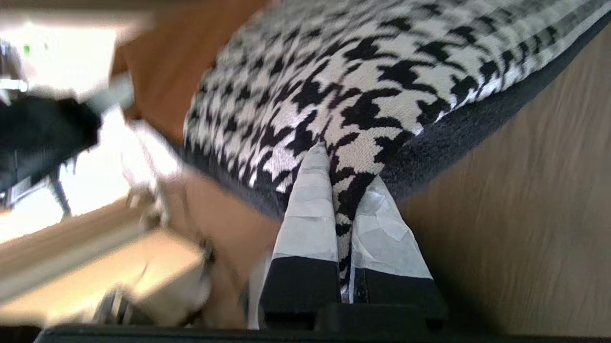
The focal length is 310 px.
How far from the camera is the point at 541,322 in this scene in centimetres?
52.8

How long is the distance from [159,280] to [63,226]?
21.31 inches

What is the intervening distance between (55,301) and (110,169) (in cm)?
88.8

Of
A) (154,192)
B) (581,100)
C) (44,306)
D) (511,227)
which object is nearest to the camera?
(581,100)

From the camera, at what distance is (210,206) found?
1168 mm

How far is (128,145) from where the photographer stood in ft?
5.03

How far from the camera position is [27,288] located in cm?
118.3

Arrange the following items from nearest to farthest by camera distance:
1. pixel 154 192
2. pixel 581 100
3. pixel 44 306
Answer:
pixel 581 100 → pixel 44 306 → pixel 154 192

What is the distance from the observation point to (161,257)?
4.321 ft

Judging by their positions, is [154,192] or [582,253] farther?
[154,192]

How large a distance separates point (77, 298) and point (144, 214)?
429mm

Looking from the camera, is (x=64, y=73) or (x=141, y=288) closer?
(x=141, y=288)

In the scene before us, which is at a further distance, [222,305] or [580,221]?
[222,305]

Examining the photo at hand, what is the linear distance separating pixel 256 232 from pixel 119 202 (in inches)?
34.47

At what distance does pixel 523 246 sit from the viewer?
0.50 meters

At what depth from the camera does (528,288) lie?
520 mm

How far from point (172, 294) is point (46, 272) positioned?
51.0cm

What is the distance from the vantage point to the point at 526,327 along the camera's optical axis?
544 millimetres

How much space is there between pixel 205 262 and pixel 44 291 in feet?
2.02

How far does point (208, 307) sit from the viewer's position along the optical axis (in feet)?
4.60

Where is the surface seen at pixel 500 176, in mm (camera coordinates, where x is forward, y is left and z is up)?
(488, -309, -5)

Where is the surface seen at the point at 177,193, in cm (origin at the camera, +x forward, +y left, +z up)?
(132.9, 56.0, -8.7)

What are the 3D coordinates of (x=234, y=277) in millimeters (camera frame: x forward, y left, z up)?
(1194, 281, -405)
